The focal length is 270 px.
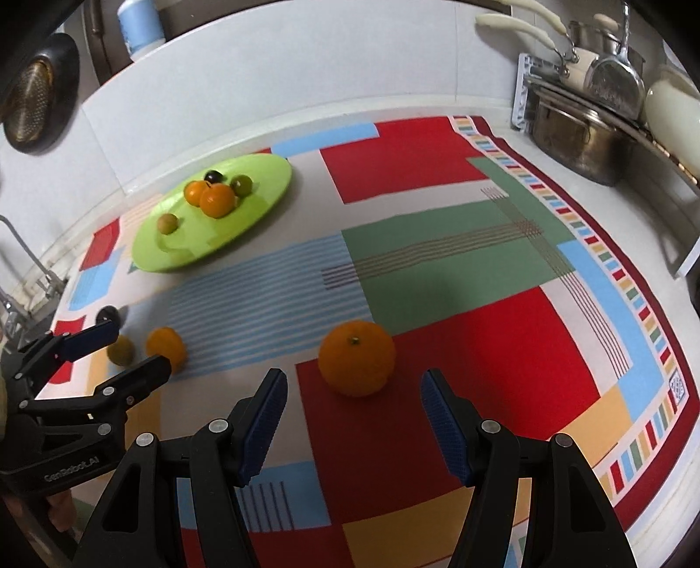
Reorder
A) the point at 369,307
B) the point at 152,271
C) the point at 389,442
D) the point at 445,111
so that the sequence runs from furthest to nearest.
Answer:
the point at 445,111 → the point at 152,271 → the point at 369,307 → the point at 389,442

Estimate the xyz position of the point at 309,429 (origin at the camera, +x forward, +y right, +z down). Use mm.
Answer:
(138, -25, 72)

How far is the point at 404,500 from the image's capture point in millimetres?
109

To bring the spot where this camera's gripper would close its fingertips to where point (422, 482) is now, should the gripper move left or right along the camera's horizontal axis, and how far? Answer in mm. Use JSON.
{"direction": "right", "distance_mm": 35}

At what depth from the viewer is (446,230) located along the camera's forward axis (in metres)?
0.217

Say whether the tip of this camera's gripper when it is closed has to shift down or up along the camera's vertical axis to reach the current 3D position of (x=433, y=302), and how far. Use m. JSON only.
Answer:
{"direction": "up", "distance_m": 0.035}

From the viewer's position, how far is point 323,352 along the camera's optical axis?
0.452 feet

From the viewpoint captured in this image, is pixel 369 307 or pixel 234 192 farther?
pixel 234 192

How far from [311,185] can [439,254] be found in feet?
0.555

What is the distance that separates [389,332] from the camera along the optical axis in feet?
0.552

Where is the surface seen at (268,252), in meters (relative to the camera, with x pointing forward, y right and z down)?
(0.224, -0.074, -0.042)

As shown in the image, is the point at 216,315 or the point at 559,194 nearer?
the point at 216,315

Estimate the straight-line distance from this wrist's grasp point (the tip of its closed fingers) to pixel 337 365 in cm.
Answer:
1.0

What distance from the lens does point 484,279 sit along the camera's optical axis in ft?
0.602

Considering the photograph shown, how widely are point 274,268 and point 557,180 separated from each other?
1.233 ft

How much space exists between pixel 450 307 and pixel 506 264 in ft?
0.222

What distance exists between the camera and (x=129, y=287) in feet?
0.753

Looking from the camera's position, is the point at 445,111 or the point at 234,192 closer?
the point at 234,192

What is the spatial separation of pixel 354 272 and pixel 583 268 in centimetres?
21.0

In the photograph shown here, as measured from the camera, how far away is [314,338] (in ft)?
0.562

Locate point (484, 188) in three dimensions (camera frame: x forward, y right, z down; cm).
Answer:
(25.2, 14.3, -12.3)

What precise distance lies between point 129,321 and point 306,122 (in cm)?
34.3

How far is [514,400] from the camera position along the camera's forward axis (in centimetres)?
13.1

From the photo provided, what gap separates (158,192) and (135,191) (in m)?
0.049

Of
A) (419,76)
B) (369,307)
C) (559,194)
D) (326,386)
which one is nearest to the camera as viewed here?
(326,386)

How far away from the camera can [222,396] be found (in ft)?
0.502

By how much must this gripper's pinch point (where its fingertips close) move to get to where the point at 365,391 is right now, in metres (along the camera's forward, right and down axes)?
(0.001, 0.004, 0.009)
